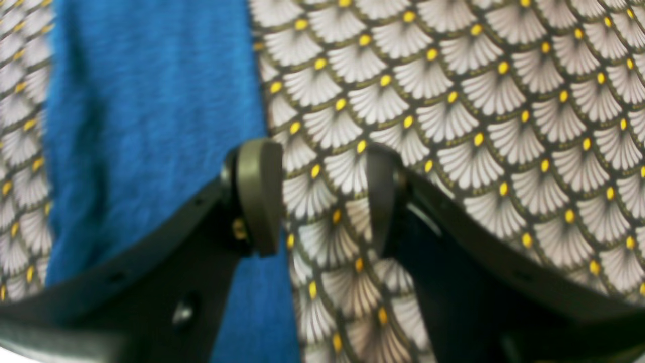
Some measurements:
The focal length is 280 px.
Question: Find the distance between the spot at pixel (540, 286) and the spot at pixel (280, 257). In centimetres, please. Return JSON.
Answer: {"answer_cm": 11.4}

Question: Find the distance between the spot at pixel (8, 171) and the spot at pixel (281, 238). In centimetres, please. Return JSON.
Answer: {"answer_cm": 17.0}

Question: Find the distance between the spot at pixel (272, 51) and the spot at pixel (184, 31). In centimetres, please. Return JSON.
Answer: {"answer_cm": 5.6}

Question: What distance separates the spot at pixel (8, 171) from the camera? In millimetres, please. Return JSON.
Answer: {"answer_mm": 161}

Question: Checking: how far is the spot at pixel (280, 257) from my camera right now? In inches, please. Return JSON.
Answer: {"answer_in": 5.6}

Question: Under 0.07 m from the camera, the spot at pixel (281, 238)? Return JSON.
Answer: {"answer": false}

